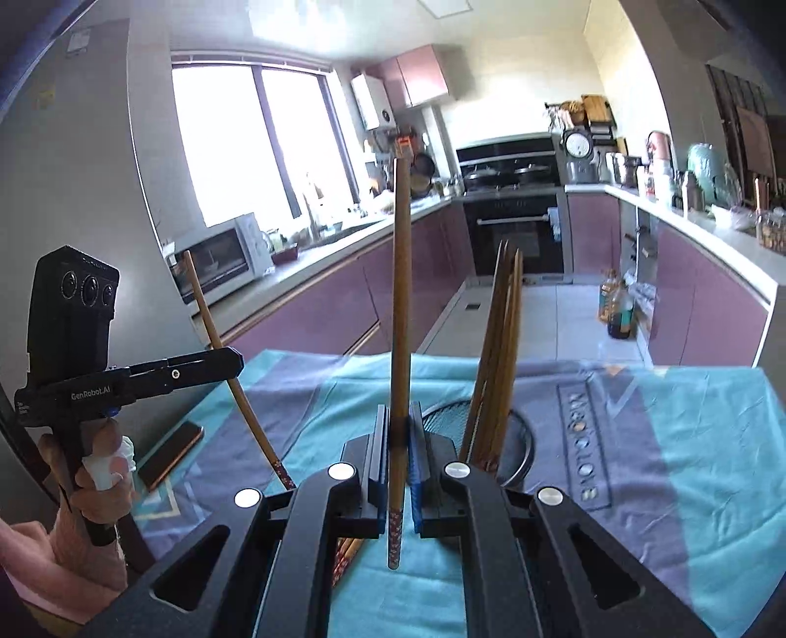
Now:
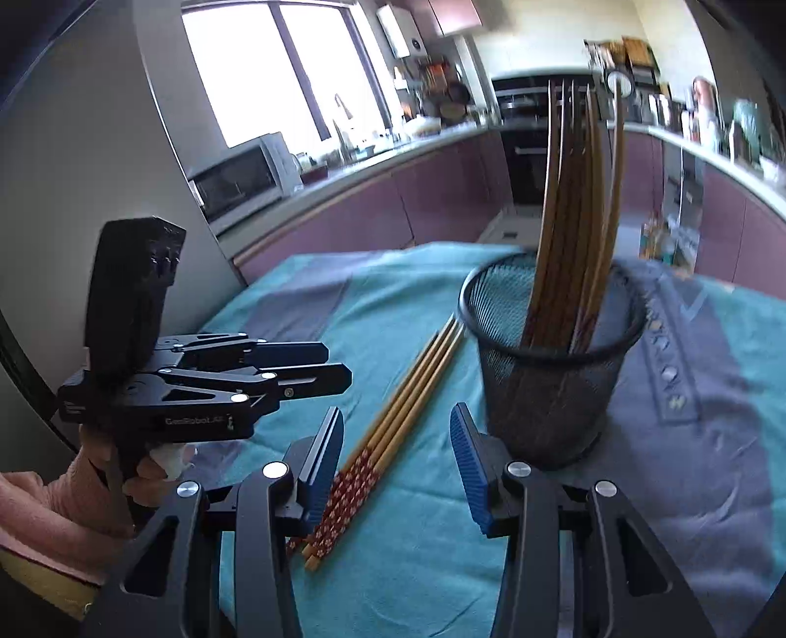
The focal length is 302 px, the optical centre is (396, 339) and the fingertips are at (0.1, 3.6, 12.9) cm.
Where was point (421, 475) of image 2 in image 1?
[382, 558]
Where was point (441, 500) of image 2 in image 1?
[397, 575]
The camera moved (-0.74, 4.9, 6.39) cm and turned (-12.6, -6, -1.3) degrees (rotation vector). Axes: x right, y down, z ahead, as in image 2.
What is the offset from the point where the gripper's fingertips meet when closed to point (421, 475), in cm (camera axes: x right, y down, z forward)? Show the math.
Same point in image 1: (382, 558)
Lens distortion: too large to triangulate
Estimated depth: about 17.5 cm
Right of the camera: about 1.6 cm
Down from the camera: about 8.5 cm
Offset = (right, down, depth) - fingertips = (1.6, 8.5, 17.5) - (0.1, 3.6, 12.9) = (1.5, 4.9, 4.6) cm
If I closed now, would that point be between the fingertips? no
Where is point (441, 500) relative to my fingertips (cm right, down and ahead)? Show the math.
Same point in image 1: (397, 575)
Lens distortion: too large to triangulate
Estimated depth: about 15.9 cm
Right of the camera: about 2.7 cm
Down from the camera: about 9.5 cm
Offset = (right, down, depth) - fingertips = (2.7, 9.5, 15.9) - (0.1, 3.6, 12.9) = (2.6, 5.9, 3.0) cm
If I closed now, would that point be between the fingertips? no
